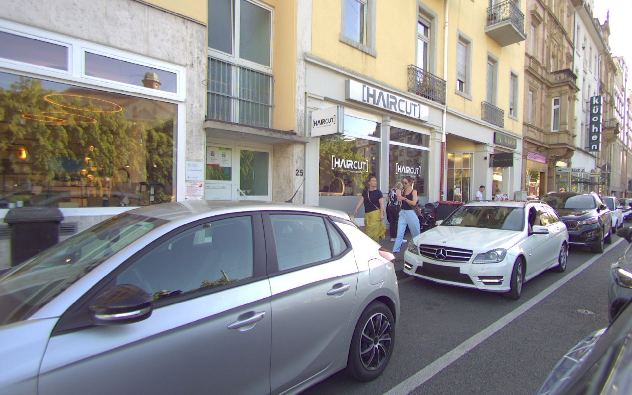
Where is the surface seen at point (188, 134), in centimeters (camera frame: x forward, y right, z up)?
(607, -228, 107)

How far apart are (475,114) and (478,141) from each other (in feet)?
7.59

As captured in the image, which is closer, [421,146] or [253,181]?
[253,181]

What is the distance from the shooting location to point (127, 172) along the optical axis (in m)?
9.44

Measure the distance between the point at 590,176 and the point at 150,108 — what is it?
36.4m

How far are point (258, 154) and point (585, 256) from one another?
8616 mm

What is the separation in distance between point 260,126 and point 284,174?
1.27m

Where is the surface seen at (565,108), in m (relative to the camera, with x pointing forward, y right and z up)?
(20.62, 16.00, 5.20)

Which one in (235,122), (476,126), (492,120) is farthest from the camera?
(492,120)

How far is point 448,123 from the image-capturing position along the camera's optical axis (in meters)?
12.5

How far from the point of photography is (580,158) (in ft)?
89.9

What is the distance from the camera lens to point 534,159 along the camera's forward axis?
752 inches

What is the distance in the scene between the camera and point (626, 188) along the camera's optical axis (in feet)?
156

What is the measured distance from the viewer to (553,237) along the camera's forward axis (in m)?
5.98

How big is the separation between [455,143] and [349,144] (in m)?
4.95

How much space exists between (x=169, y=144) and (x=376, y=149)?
234 inches

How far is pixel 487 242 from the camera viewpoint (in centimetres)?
488

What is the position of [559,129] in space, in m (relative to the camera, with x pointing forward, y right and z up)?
(20.73, 15.72, 3.95)

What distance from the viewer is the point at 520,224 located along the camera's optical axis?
5.63 m

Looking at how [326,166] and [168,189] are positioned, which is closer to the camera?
[168,189]

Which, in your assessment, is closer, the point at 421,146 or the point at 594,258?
the point at 594,258

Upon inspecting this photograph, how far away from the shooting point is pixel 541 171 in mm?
20342

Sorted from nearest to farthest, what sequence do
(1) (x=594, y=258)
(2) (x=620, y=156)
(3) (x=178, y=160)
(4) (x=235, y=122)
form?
(3) (x=178, y=160) → (4) (x=235, y=122) → (1) (x=594, y=258) → (2) (x=620, y=156)
